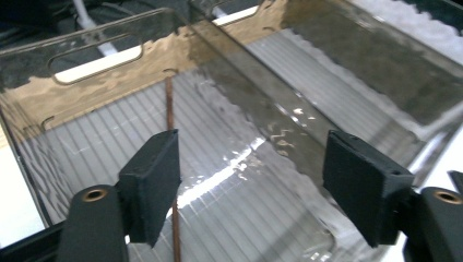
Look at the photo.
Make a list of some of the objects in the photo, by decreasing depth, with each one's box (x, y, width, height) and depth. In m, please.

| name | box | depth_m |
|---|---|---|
| clear plastic bin | [190, 0, 273, 186] | 0.289 |
| thin brown stick | [165, 76, 16, 186] | 0.273 |
| clear plastic bin | [0, 10, 378, 251] | 0.233 |

